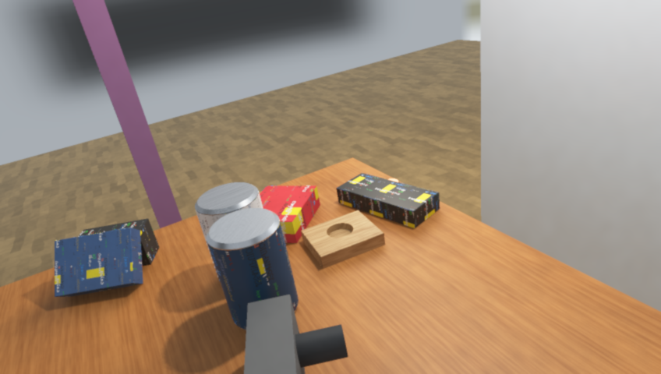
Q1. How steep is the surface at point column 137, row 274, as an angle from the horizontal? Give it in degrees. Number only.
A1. 90

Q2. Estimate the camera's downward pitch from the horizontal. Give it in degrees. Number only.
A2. 26

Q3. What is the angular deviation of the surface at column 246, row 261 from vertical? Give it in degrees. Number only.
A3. 0

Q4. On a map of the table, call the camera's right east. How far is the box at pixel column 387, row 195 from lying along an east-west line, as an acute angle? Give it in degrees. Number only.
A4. 45

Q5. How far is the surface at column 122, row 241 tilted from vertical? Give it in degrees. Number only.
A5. 41

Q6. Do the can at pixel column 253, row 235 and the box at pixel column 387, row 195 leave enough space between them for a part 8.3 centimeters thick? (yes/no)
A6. yes

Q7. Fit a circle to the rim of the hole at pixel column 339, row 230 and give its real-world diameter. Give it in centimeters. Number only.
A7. 3.6

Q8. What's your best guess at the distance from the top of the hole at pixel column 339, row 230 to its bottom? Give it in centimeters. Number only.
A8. 1.0

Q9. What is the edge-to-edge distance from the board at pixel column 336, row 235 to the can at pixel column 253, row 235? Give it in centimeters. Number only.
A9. 5.0

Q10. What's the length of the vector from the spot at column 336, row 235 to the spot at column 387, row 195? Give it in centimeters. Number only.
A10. 9.8

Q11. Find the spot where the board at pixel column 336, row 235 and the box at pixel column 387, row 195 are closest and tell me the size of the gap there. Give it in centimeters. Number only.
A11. 2.3

